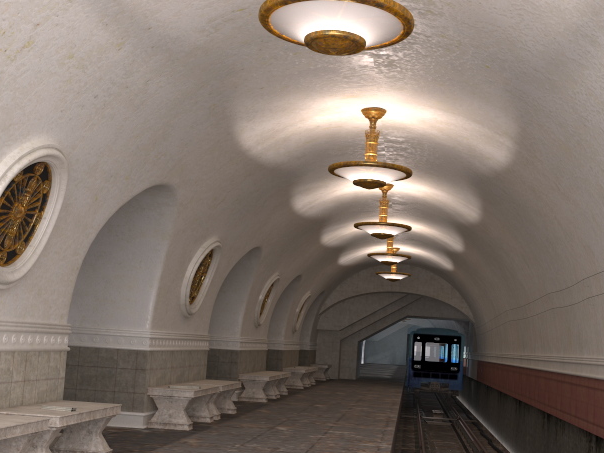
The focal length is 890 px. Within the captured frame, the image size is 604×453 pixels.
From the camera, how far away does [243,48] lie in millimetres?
8055

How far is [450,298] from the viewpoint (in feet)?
95.7

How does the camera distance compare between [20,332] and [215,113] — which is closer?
[20,332]

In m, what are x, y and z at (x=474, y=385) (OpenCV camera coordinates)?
(6.26, 5.77, 31.72)

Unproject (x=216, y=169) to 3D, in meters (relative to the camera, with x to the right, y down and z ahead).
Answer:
(-1.03, -0.69, 10.87)

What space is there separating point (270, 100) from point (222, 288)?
8.06 meters

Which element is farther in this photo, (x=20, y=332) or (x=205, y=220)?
(x=205, y=220)

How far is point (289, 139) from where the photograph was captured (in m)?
11.4

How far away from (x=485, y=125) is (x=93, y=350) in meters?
5.62

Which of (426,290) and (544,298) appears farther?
(426,290)

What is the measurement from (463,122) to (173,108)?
11.6ft

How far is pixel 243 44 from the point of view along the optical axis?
796 centimetres

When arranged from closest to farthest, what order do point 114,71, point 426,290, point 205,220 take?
1. point 114,71
2. point 205,220
3. point 426,290

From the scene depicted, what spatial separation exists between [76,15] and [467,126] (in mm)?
5414

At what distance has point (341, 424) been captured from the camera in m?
13.2

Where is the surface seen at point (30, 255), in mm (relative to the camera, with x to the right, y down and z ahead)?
(-2241, 243, 7436)

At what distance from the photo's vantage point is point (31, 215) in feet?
25.0

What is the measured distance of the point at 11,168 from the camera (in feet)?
21.9

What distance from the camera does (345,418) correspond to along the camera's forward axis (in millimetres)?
14385

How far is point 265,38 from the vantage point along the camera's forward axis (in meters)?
7.99

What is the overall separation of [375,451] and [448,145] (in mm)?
4100

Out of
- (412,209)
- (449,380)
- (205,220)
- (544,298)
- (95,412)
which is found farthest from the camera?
(449,380)

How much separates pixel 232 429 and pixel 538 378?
6.38 meters
